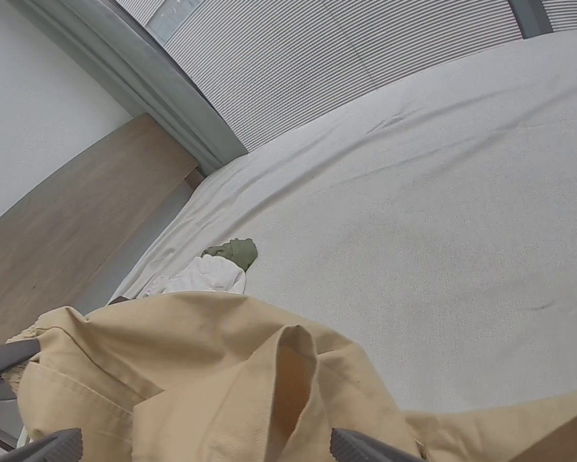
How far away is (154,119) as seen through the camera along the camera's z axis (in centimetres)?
124.6

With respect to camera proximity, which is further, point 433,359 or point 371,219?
point 371,219

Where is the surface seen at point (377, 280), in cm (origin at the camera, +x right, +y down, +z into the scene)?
(9.7, 4.9, 29.4)

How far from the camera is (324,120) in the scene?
974 mm

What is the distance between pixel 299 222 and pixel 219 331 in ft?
1.04

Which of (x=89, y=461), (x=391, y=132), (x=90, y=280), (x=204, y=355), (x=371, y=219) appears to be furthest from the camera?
(x=90, y=280)

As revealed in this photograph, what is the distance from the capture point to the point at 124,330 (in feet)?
0.49

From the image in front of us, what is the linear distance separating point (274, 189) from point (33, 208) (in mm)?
810

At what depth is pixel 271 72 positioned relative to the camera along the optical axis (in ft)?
3.77

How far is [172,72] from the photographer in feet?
3.58

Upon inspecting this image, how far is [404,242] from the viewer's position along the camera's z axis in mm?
316

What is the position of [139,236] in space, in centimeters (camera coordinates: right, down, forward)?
(-61.1, 0.4, 101.8)

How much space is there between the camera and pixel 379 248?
1.085 feet

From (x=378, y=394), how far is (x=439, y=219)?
8.94 inches

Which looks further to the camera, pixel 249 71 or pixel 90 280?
pixel 249 71

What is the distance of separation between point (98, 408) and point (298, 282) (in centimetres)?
27.9

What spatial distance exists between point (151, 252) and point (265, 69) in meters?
0.91

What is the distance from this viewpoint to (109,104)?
115.1cm

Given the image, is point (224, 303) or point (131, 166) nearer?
point (224, 303)

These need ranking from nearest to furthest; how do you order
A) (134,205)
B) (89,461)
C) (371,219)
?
(89,461), (371,219), (134,205)

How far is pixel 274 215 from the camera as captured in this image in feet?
1.82

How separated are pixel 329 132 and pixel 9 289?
1.09 meters

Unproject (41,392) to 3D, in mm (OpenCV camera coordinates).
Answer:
(-137, 87, 91)
